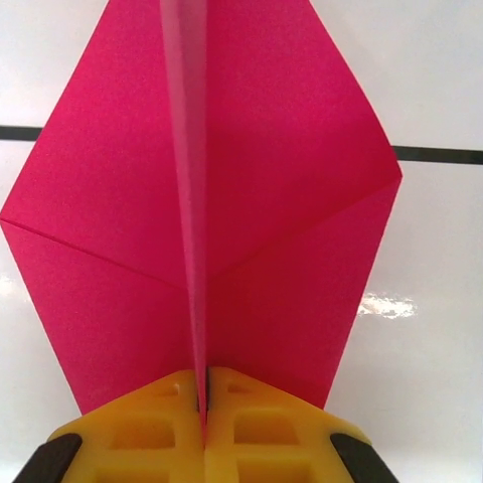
Q: If the end effector should aim straight at the paper plane at (195,201), what in-plane move is needed, in metres? Round it.
A: 0.00 to the left, then 0.04 up
Q: How far must the end effector move forward until its tips are level with the paper plane at (195,201), in metres? Round it. Just the number.
A: 0.03
